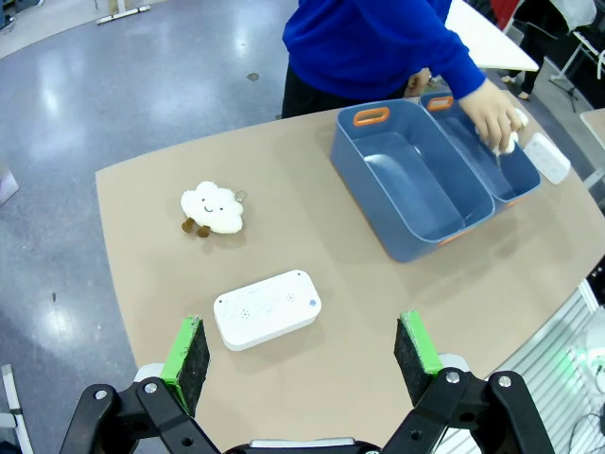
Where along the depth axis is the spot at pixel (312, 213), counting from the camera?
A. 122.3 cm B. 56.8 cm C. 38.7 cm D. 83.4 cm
B.
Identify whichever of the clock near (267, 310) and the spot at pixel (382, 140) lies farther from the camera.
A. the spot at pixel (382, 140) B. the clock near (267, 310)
A.
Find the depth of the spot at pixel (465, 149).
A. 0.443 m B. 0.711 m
B.
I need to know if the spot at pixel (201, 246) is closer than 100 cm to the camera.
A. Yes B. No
A.
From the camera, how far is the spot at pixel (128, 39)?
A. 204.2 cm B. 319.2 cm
A.
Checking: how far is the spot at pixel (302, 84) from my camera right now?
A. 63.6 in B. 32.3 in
B.
